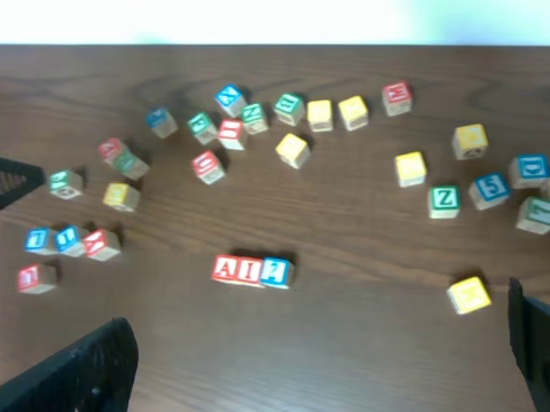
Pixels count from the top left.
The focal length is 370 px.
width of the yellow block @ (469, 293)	0.036 m
